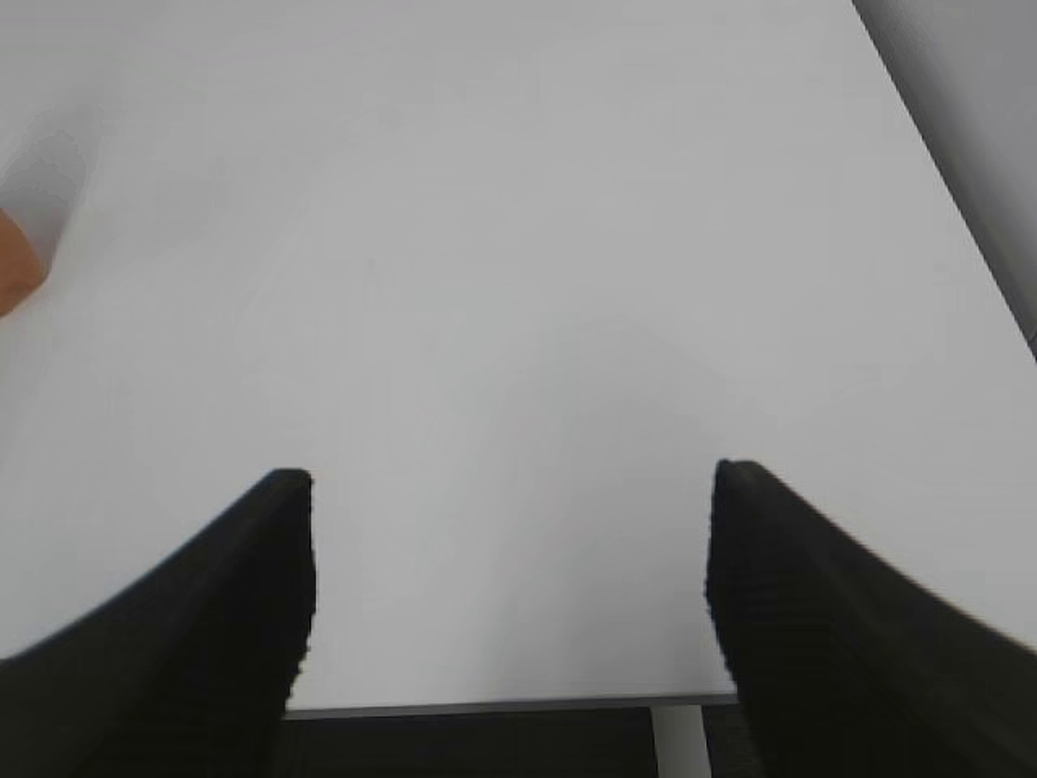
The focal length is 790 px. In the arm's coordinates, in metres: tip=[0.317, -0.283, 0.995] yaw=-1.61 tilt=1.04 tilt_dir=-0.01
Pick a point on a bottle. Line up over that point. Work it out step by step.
Bottle: pixel (13, 261)
Going straight down, the gripper lands at: (532, 770)
Offset right in the image ≈ -0.272 m
Offset up in the image ≈ 0.245 m
Image right, in the arm's axes = (cos(yaw), sin(yaw)) = (cos(-1.61), sin(-1.61)) = (-0.039, -0.999)
Image up, in the arm's axes = (-sin(yaw), cos(yaw)) = (0.999, -0.039)
Move = offset right · image right + offset up · image up = -0.272 · (-0.039, -0.999) + 0.245 · (0.999, -0.039) = (0.255, 0.262) m
Target = tip + move = (0.317, -0.283) + (0.255, 0.262) = (0.572, -0.021) m
Length of the move = √(0.255² + 0.262²) = 0.366 m
Lined up to begin with (within 0.02 m)? 0.366 ≥ 0.02, so no
